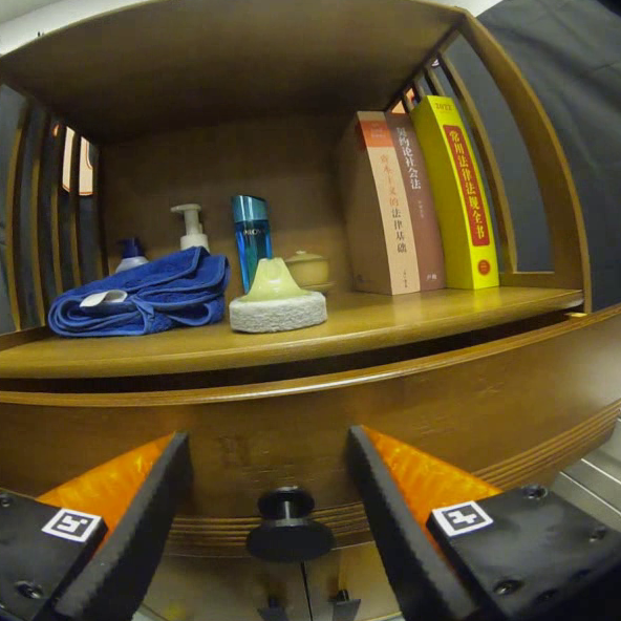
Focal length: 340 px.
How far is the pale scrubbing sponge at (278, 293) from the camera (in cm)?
27.9
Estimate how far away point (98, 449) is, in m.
0.158
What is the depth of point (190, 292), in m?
0.359
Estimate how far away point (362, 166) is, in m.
0.441
